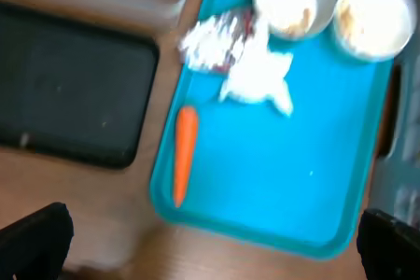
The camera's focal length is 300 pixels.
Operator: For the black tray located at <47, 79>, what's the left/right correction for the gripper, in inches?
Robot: 9.3 inches left or so.
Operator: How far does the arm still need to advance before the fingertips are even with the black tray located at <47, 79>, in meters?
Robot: About 0.328 meters along the axis.
